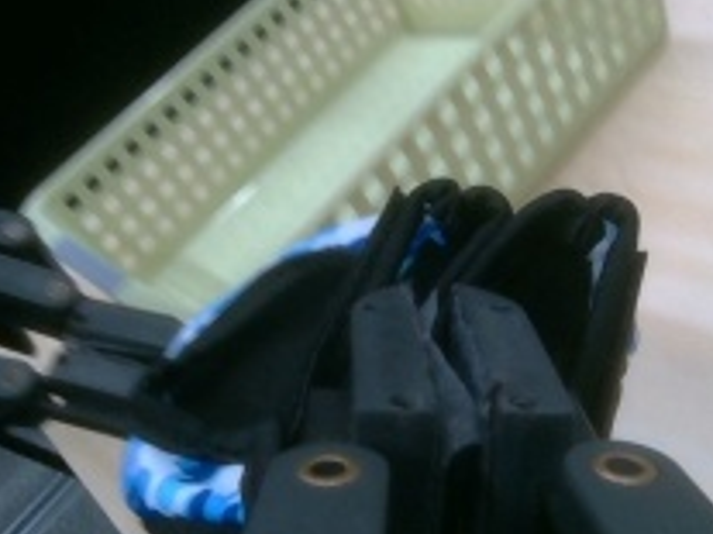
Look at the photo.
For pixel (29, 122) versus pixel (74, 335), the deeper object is pixel (29, 122).
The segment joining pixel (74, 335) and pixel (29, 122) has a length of 73 cm.
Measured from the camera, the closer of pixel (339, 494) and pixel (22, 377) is pixel (339, 494).
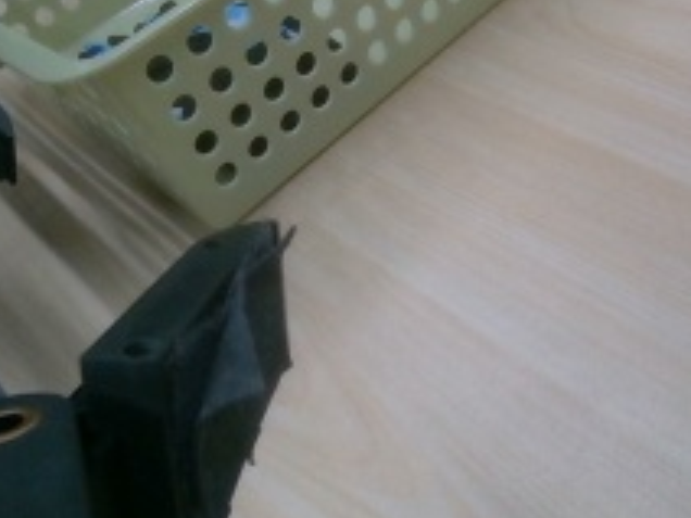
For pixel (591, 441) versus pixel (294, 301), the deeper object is pixel (294, 301).
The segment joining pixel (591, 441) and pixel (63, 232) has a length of 22 cm.
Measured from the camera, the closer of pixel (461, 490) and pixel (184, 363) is pixel (184, 363).
